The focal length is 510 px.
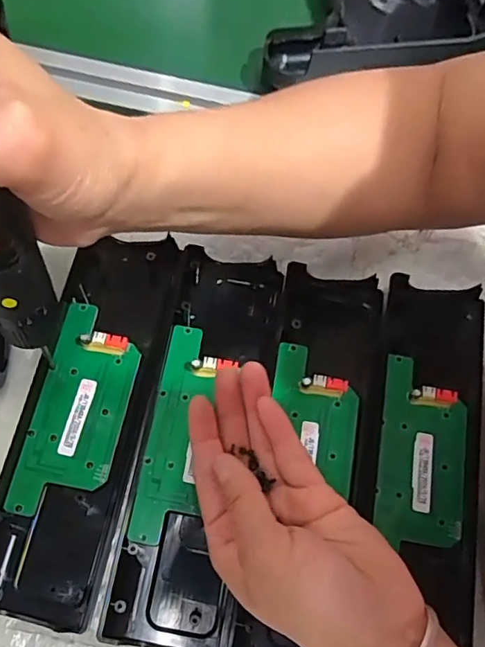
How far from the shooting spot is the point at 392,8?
53.6 cm

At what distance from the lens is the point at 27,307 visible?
23.6 cm

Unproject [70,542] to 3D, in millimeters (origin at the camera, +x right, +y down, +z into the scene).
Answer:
(-98, 126, 262)

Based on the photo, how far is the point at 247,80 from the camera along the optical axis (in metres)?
0.47

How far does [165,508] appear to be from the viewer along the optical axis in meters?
0.28

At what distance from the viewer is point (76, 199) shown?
0.634ft

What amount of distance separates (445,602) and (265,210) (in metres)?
0.24

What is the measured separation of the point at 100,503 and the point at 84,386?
0.07 m

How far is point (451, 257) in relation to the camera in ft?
1.33

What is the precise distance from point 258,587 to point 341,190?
0.20 metres

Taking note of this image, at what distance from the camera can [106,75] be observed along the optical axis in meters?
0.45

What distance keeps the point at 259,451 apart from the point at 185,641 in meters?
0.12

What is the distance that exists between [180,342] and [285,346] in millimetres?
68

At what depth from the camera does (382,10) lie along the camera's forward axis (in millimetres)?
535

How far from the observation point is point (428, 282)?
39.8cm

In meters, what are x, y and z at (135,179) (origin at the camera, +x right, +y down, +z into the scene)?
(-0.044, -0.052, 0.219)

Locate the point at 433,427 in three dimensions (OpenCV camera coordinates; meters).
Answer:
(0.118, 0.070, 0.324)
